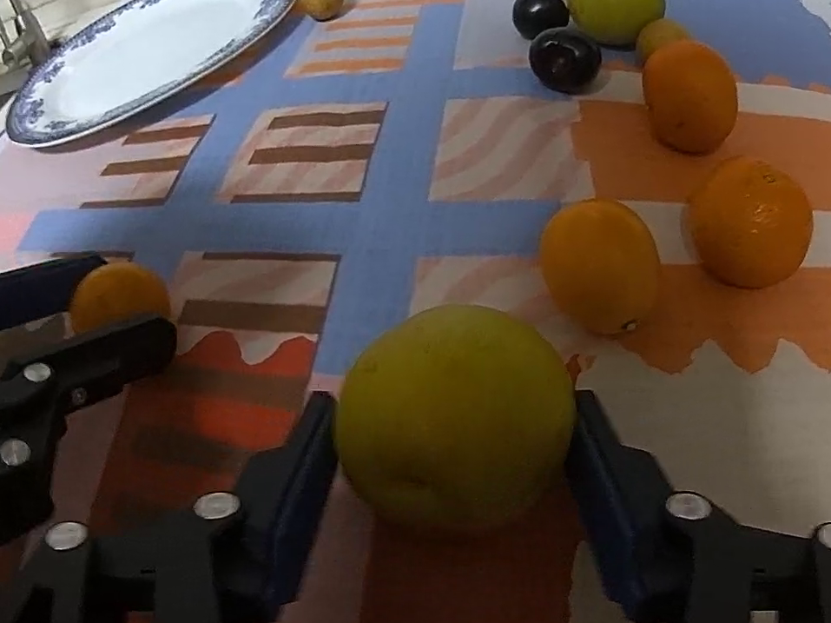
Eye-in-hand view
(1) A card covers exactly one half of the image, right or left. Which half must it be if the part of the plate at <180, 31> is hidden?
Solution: Left
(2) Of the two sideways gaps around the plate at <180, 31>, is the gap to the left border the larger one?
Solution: No
